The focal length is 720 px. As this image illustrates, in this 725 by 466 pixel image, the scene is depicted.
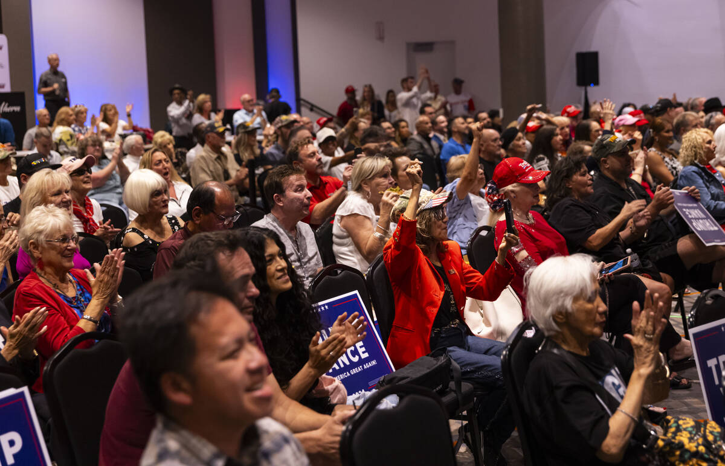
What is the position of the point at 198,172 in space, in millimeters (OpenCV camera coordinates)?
(-1842, -675, 8070)

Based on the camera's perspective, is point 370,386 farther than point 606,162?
No

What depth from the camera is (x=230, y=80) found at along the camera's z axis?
62.0 feet

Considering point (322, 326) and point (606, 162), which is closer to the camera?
point (322, 326)

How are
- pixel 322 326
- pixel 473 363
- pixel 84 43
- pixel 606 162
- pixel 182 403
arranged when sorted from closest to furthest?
pixel 182 403
pixel 322 326
pixel 473 363
pixel 606 162
pixel 84 43

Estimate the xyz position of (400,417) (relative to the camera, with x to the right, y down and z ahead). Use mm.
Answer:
(110, 538, 2094)

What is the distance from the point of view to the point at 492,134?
286 inches

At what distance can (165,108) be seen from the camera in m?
17.8

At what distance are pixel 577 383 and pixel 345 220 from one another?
2626 mm

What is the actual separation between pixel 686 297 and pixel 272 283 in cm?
524

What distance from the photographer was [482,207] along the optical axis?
608 cm

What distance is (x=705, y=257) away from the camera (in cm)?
514

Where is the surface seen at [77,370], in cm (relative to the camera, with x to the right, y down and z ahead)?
(-105, 51, 264)

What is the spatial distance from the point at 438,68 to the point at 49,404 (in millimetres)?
17985

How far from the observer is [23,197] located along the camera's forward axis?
14.5 feet

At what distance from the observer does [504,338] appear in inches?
158

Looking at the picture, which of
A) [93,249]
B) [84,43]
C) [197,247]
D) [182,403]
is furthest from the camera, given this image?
[84,43]

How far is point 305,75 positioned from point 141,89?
421 cm

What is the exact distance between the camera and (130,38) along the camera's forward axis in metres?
17.2

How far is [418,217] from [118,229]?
2.44 metres

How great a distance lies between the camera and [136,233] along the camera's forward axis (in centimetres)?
459

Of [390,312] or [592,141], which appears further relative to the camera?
[592,141]

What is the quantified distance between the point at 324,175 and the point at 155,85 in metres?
11.2
